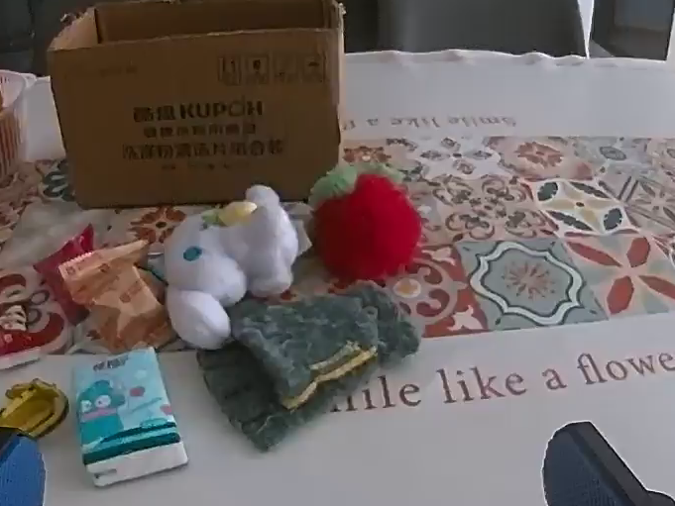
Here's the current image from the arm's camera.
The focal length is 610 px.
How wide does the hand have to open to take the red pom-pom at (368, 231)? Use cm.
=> Best guess: 7.3 centimetres.
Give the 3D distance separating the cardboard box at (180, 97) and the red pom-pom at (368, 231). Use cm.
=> Approximately 18.0 centimetres.
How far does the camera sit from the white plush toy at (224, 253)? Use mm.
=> Maybe 382 millimetres.
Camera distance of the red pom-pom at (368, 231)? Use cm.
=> The red pom-pom at (368, 231) sits about 40.6 centimetres away.
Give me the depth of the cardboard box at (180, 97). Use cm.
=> Approximately 45.6 centimetres.
